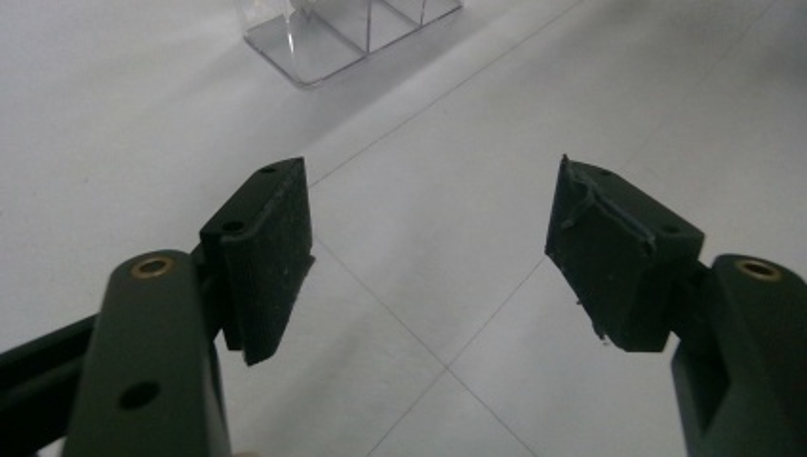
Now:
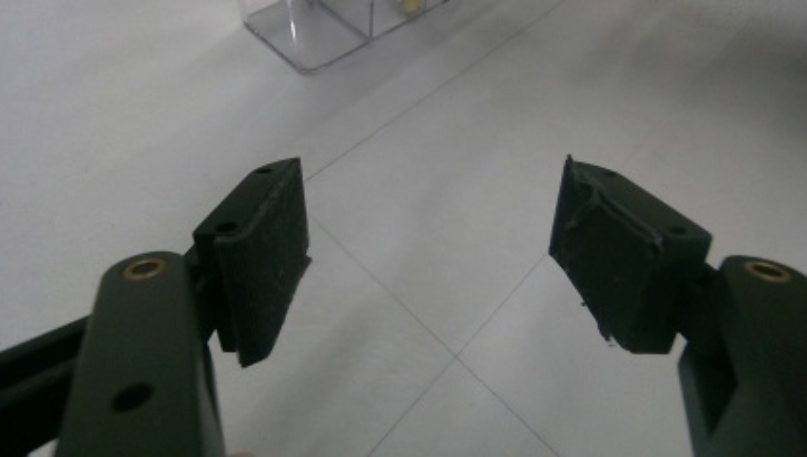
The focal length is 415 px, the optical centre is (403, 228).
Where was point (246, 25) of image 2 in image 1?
[246, 40]
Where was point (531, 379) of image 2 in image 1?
[522, 391]
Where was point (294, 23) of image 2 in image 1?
[291, 38]
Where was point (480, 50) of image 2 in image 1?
[475, 64]
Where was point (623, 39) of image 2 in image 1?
[616, 54]
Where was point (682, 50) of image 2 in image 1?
[674, 65]
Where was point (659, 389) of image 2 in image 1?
[649, 401]
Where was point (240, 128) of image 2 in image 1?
[238, 140]
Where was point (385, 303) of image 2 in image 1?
[378, 314]
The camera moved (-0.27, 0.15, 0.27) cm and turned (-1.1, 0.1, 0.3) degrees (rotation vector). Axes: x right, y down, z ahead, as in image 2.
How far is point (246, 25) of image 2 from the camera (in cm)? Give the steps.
In image 1: (246, 40)
Lens distortion: small
Corrected for the turn = (246, 40) rotated by (1.1, -0.1, -0.3) degrees = (243, 31)
Disparity in y = 31 − 25 = 6 px, too small to triangulate
Depth ≈ 21.9 cm
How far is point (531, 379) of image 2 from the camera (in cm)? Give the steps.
In image 1: (522, 391)
Lens distortion: small
Corrected for the turn = (522, 391) rotated by (1.1, -0.1, -0.3) degrees = (521, 381)
Disparity in x = 521 − 531 = -10 px
Pixels from centre = 521 − 403 = 118 px
Depth = (focal length × move right − pixels from centre × move ahead) / disparity = (415 × (-0.27) − 118 × 0.27) / (-10) = (-112.05 − 31.86) / (-10) = -143.91 / (-10) = 14.4 cm
